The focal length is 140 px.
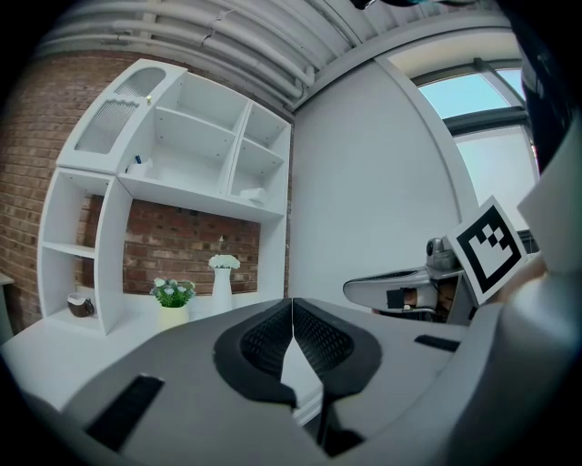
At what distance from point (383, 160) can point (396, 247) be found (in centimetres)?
46.4

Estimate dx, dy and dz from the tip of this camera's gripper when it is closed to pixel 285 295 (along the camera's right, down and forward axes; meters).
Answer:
(-0.046, 0.433, 0.906)

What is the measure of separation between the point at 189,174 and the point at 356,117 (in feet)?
3.641

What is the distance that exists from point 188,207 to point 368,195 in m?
0.909

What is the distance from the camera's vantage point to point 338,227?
78.9 cm

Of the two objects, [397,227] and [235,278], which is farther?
[235,278]

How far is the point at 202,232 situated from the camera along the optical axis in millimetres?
668

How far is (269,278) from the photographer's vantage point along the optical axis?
27.35 inches

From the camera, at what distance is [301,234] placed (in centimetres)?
101.0

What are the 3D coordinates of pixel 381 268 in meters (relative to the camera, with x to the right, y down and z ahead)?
(0.434, 0.168, 0.580)

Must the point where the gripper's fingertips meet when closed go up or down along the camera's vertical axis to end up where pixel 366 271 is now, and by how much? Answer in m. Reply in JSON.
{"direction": "down", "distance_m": 0.143}

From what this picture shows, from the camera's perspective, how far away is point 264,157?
670 millimetres

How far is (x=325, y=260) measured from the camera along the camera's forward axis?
0.830 m

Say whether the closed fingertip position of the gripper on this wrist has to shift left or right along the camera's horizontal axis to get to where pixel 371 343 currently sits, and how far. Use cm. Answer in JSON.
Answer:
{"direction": "right", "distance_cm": 2.8}

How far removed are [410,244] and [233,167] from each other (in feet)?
2.720

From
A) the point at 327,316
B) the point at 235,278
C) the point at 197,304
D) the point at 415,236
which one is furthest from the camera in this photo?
the point at 235,278

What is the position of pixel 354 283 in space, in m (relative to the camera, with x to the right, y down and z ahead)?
(0.065, 0.052, 0.128)

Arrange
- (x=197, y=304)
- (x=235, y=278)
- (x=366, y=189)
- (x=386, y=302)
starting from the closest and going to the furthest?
(x=386, y=302) → (x=197, y=304) → (x=366, y=189) → (x=235, y=278)

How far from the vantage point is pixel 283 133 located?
768 mm

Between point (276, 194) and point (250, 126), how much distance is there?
528 mm

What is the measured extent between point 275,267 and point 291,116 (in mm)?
1611

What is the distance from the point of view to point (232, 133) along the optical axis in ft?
1.660

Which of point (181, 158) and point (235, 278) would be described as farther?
point (235, 278)

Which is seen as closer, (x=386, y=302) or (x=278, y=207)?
(x=386, y=302)

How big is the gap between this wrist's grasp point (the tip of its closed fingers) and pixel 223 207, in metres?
0.566

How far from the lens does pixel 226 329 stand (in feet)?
0.198

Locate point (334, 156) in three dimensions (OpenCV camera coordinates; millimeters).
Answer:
(302, -538, 862)
